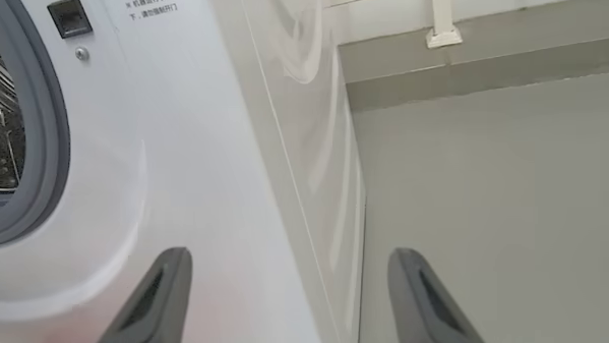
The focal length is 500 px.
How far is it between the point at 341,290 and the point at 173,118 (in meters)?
0.298

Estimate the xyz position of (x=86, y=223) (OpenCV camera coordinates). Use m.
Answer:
(-0.183, 0.043, 0.408)

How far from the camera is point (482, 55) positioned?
1061mm

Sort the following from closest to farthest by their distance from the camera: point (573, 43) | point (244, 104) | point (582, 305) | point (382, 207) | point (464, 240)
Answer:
point (244, 104) → point (582, 305) → point (464, 240) → point (382, 207) → point (573, 43)

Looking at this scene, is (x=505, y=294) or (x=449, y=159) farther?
(x=449, y=159)

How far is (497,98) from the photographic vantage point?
1021mm

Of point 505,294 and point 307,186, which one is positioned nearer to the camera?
point 307,186

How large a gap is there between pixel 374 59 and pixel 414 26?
0.137 metres

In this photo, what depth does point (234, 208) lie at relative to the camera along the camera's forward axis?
35.3 cm

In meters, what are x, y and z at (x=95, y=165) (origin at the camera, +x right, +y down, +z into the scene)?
(-0.161, -0.005, 0.373)

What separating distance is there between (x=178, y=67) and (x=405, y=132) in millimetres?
762

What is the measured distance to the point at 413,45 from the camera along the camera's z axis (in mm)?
1162

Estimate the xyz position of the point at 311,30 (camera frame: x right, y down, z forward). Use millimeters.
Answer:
(8, -152, 534)

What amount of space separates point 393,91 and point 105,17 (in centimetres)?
85.7

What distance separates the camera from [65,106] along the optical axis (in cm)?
34.6

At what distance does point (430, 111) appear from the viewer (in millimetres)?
1048

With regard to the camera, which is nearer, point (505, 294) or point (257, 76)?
point (257, 76)

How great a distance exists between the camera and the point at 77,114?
34.7 centimetres

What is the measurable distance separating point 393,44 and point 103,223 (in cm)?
94.3

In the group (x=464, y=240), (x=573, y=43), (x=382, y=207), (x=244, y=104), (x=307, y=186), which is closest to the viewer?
(x=244, y=104)

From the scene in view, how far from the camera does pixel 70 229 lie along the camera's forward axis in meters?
0.416

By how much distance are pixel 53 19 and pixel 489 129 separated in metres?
0.805

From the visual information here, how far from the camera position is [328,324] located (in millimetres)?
460
